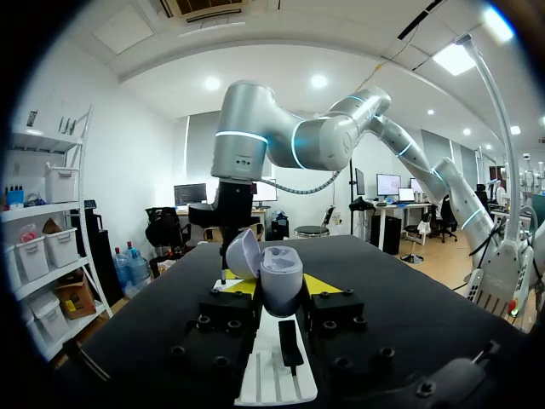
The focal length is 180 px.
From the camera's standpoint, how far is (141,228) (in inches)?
75.45

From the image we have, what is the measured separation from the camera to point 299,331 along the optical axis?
21.7 cm

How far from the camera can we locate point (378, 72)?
1463 mm

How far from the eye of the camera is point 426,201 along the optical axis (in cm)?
240.8

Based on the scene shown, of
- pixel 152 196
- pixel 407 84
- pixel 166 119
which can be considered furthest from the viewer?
pixel 166 119

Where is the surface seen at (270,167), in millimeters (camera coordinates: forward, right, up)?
(2845, -170, 653)

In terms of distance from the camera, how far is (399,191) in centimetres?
242.6

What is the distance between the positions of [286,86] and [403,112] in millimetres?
2153

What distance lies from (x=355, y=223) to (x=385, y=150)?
1540mm

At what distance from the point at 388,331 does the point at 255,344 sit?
0.191m

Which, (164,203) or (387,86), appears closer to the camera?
(387,86)

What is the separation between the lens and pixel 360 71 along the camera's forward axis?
1.573m

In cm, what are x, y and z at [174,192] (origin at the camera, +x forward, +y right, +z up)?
(250.1, -170.6, 23.9)

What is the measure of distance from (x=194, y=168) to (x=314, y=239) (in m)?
2.694

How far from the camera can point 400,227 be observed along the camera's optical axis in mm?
2080

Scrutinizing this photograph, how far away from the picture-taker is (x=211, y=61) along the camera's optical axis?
4.531 feet

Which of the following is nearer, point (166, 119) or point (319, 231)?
point (319, 231)
